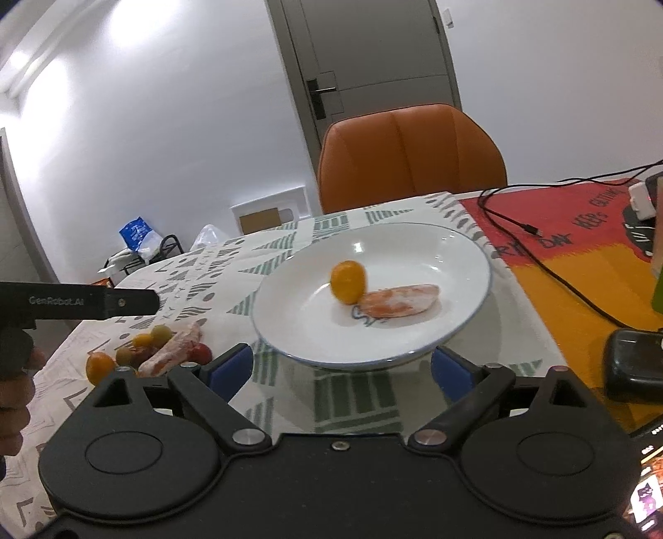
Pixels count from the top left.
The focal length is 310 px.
Please tell me whether the spot at pixel column 278, row 199 or the spot at pixel column 427, row 93 is farther from the camera.
Options: the spot at pixel column 427, row 93 | the spot at pixel column 278, row 199
Answer:
the spot at pixel column 278, row 199
depth of the spot at pixel column 424, row 63
Options: 1.34 meters | 1.95 meters
Answer:
1.34 meters
is the spot at pixel column 410, row 86 nearer to camera compared to the spot at pixel column 281, row 182
Options: Yes | No
Answer:
Yes
When you look at this photo, can you tell me which of the two, the spot at pixel column 413, row 246 or the spot at pixel column 141, row 240, is positioned farther away from the camera that took it?
Options: the spot at pixel column 141, row 240 | the spot at pixel column 413, row 246
Answer:
the spot at pixel column 141, row 240
